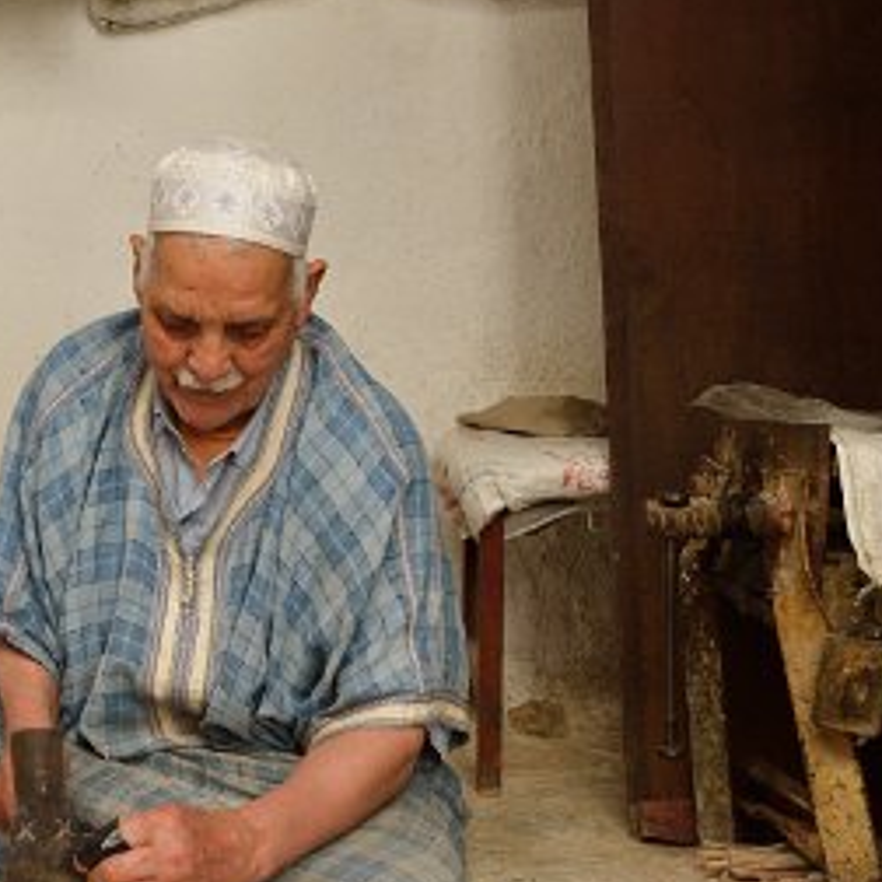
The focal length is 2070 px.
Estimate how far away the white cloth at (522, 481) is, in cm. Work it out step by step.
Edges: (443, 494), (607, 441)
Actual size ≈ 32.8 cm
Size in pixels = √((607 − 443)² + (494 − 441)²) = 172 px
Distance from the camera = focal length × actual size / size in pixels = 2070 × 32.8 / 172 = 394.7 cm
